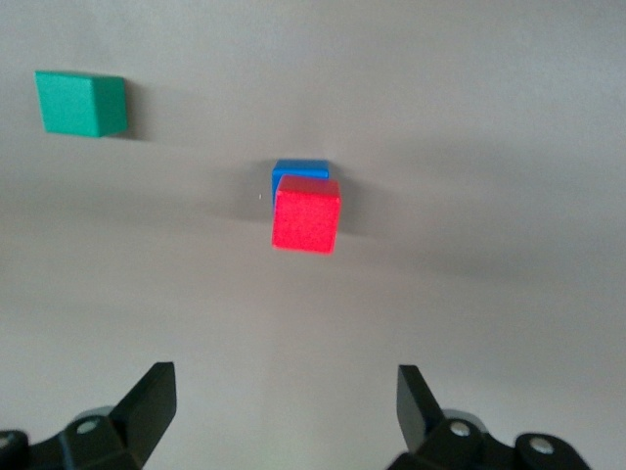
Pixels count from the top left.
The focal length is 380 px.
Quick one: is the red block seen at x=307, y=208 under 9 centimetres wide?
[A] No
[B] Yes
B
